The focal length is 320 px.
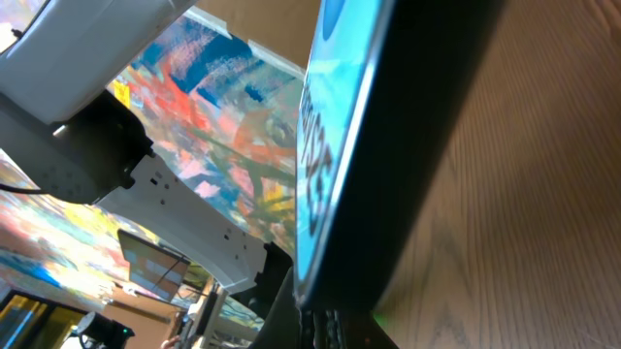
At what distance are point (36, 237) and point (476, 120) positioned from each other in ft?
10.78

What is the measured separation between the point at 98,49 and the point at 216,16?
0.62m

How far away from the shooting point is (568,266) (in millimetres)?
229

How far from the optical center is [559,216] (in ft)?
0.82

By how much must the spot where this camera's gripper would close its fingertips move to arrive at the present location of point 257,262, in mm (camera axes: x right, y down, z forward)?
(-64, 80, 311)

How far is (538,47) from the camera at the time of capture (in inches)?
13.93

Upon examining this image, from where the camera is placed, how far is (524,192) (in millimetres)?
288

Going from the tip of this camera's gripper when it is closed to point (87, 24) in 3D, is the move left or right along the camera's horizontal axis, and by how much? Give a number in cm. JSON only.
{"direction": "left", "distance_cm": 13.9}

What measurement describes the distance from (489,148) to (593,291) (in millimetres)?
179

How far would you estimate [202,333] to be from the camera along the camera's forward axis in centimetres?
137.7

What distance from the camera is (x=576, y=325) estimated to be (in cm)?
21.0

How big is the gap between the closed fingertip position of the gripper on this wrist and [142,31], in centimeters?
20.2

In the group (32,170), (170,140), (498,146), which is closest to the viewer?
(32,170)

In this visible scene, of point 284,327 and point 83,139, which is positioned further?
point 83,139

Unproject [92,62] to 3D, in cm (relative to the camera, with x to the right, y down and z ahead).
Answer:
(-15.2, -7.8, 22.0)

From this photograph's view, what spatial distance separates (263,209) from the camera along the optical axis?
55.92 inches

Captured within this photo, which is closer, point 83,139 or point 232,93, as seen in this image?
point 83,139

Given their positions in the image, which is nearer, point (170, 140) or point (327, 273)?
point (327, 273)

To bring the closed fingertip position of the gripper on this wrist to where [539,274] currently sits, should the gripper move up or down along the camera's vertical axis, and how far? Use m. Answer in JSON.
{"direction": "down", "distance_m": 0.045}

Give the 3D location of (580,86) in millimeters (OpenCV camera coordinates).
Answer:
(249, -79, 284)

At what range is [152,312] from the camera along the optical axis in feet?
11.97

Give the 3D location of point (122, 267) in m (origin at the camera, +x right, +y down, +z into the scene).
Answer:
(-1.568, 0.799, 2.654)

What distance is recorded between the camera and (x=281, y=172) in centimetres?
118.4

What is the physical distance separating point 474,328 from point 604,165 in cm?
16.7

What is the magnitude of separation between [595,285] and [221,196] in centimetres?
132.9

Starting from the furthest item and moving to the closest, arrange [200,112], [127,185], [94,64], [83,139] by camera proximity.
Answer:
[200,112], [127,185], [83,139], [94,64]

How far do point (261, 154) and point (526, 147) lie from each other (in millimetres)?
906
